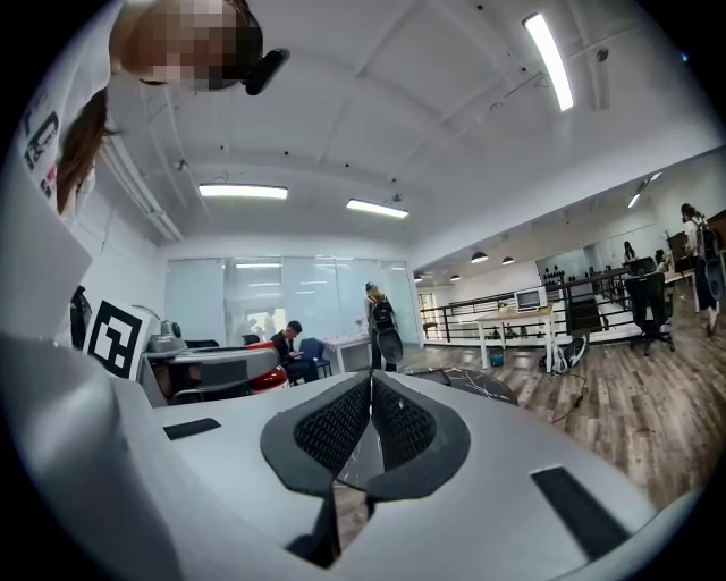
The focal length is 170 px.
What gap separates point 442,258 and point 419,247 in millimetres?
757

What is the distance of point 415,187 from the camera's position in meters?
3.471

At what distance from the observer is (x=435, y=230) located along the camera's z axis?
3890 mm

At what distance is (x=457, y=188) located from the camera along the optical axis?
3.209m

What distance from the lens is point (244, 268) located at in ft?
8.600

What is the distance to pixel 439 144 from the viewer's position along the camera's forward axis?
2.352 metres

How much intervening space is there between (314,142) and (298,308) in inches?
110.40

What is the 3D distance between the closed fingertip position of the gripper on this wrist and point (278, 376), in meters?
0.124

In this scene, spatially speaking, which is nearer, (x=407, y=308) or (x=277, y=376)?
(x=277, y=376)

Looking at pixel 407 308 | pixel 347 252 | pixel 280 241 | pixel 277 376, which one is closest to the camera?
pixel 277 376

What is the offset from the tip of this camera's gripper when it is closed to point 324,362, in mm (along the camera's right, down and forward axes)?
(-757, 1122, 2467)

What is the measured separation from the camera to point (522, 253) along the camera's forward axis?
438.7 centimetres

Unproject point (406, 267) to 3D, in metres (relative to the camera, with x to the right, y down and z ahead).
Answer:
(0.922, -0.599, 4.573)

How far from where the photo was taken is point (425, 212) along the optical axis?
159.23 inches

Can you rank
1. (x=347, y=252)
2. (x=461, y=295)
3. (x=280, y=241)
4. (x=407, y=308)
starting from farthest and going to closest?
(x=461, y=295) → (x=407, y=308) → (x=347, y=252) → (x=280, y=241)

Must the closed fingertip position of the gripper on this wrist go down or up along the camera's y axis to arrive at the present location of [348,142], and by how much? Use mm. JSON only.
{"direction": "up", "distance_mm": 2392}

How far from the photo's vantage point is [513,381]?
151.0 centimetres

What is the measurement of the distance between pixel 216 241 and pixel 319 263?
6.594 feet

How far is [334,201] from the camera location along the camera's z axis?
3.378 m

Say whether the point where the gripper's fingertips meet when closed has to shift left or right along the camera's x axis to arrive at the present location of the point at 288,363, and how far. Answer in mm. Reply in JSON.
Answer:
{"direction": "left", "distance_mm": 1053}

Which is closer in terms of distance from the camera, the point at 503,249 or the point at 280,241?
the point at 280,241

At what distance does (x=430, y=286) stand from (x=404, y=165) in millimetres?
4118

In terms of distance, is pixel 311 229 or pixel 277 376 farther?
pixel 311 229

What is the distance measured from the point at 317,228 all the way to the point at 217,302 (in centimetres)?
236.5

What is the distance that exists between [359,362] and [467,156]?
15.085ft

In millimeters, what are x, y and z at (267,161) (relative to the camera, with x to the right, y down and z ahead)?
(-1636, -1981, 2047)

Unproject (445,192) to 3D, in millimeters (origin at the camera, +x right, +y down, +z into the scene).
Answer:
(1674, -2243, 3486)
